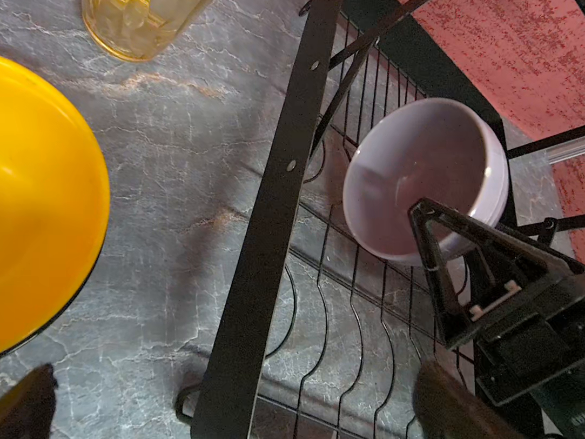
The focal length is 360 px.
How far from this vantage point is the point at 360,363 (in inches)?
12.73

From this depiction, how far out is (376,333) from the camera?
34.7cm

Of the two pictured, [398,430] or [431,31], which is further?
[431,31]

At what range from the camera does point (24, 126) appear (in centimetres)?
14.8

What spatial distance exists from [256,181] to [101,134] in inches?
4.84

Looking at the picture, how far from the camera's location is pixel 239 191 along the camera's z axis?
0.280 m

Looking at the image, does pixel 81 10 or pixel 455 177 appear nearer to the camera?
pixel 81 10

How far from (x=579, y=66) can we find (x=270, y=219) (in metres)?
0.675

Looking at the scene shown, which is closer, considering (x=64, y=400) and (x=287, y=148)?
(x=64, y=400)

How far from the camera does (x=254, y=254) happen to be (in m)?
0.219

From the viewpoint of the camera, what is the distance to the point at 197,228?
0.250m

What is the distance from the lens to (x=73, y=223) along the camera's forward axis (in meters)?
0.148

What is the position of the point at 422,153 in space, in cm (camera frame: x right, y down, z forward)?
(9.7, -4.9, 29.8)

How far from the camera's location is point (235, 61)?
1.014ft

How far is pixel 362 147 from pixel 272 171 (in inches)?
3.75

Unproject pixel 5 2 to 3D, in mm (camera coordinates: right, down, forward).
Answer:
(-179, -126, 191)

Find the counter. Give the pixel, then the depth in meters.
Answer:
(169,136), 0.249 meters

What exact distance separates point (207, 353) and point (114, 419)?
62 mm
